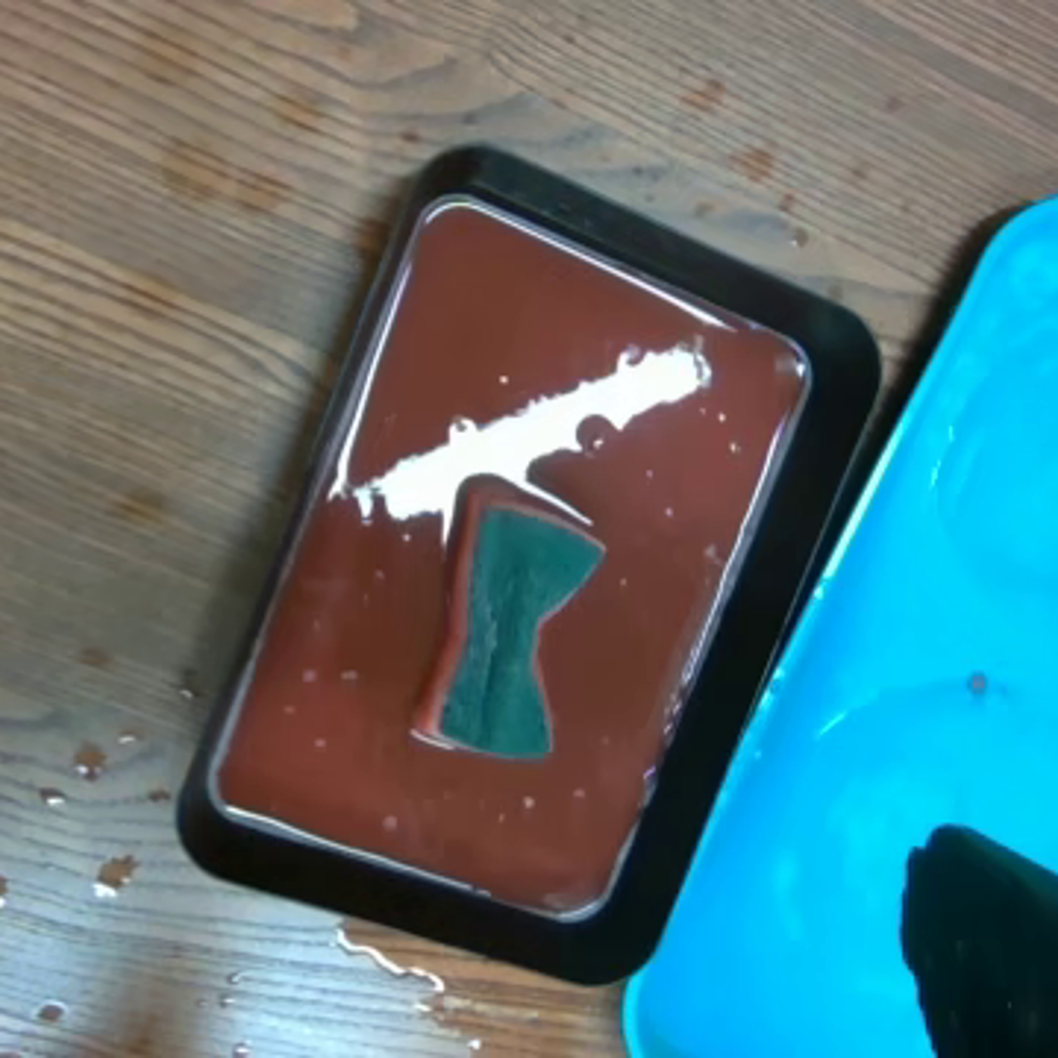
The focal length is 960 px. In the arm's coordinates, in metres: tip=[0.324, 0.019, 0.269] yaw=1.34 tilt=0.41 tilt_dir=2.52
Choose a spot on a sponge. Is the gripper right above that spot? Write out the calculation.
Sponge: pixel (524, 556)
Spot straight below the gripper: (327, 567)
Error right in the picture ~ 0.070 m
Error up in the picture ~ 0.006 m
Picture right, in the arm's axes = (cos(yaw), sin(yaw)) = (cos(1.34), sin(1.34)) = (0.229, 0.973)
Picture up, in the arm's axes = (-sin(yaw), cos(yaw)) = (-0.973, 0.229)
Move = error right * picture right + error up * picture up = 0.070 * (0.229, 0.973) + 0.006 * (-0.973, 0.229) = (0.010, 0.069) m
Goal = tip + move = (0.324, 0.019) + (0.010, 0.069) = (0.334, 0.088) m
Length of the move = sqrt(0.010**2 + 0.069**2) = 0.070 m
Lined up (within 0.02 m)? 0.070 >= 0.02, so no
